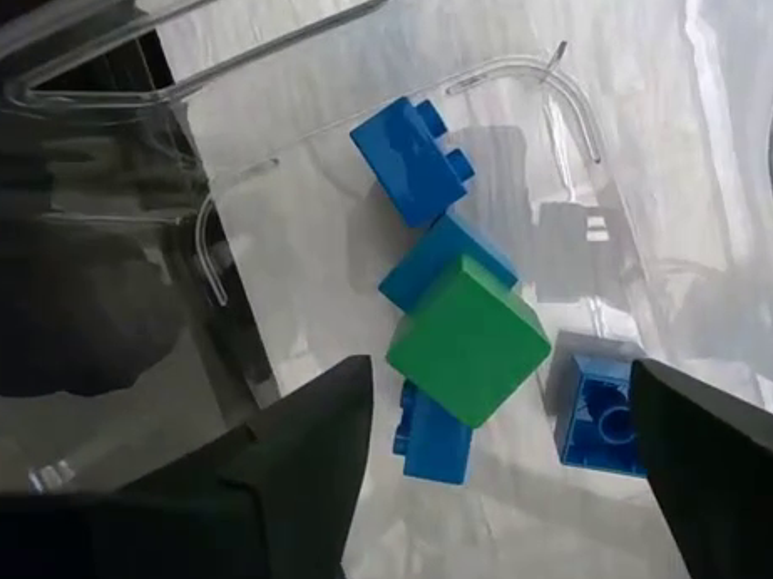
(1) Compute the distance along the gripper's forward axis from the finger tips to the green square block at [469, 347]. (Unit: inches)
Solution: 1.4 inches
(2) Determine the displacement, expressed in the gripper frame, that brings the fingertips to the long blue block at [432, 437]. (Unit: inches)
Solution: left by 0.8 inches, down by 2.0 inches and forward by 2.0 inches
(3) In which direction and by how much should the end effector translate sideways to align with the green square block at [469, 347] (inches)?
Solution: left by 0.3 inches
